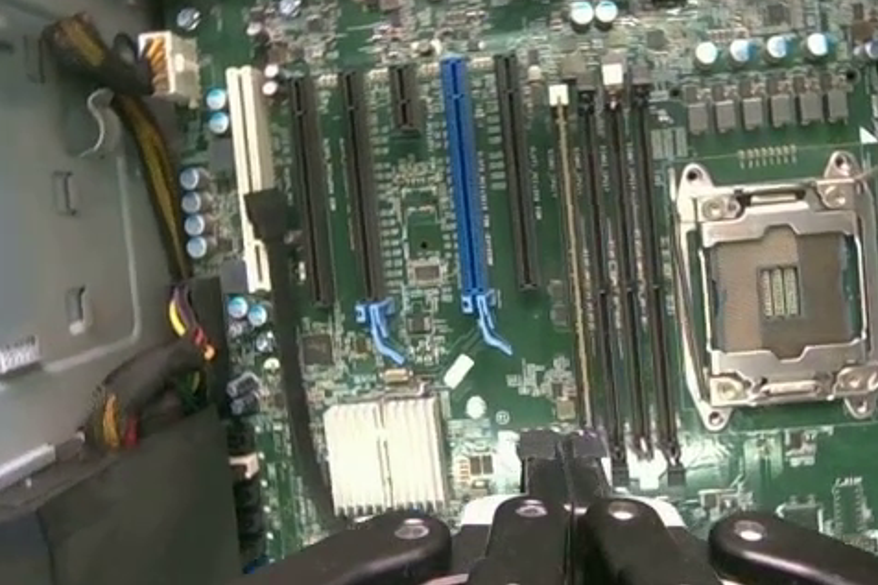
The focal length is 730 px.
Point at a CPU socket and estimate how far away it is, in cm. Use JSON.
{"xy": [781, 259], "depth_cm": 27.7}
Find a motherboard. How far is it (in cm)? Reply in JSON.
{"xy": [583, 172], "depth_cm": 28.2}
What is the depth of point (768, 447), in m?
0.283
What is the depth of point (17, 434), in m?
0.205
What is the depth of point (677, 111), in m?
0.281
